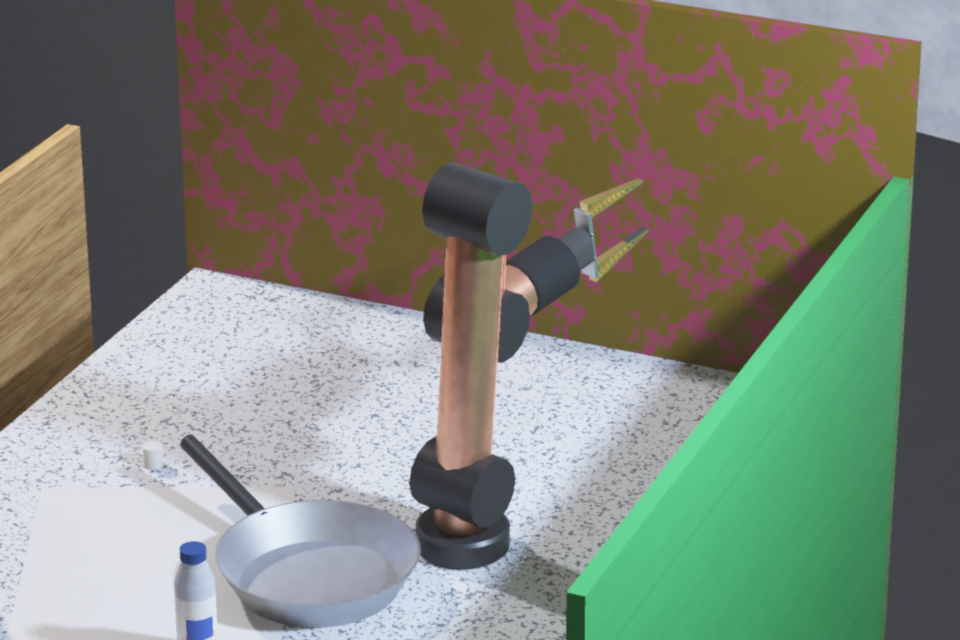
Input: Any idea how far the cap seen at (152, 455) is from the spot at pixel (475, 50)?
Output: 2.3 feet.
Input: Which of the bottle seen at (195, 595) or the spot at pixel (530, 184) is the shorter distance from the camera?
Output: The bottle seen at (195, 595).
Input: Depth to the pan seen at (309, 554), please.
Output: 12.7 feet.
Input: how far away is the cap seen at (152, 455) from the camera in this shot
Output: 13.3 feet.
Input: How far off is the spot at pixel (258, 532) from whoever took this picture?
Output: 12.7 feet.
